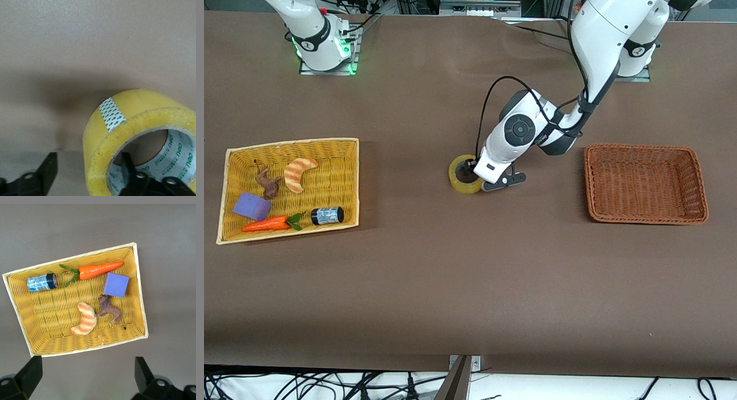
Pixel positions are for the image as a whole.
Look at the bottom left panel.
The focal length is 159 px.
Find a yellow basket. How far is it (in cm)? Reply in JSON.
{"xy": [14, 292], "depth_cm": 47.3}
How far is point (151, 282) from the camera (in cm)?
52.3
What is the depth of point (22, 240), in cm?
49.2
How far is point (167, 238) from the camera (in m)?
0.493
